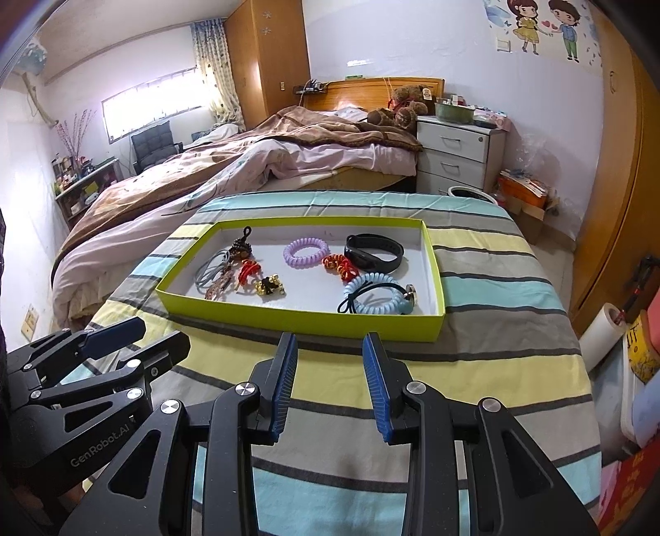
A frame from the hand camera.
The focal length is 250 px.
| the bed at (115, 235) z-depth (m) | 0.531 |
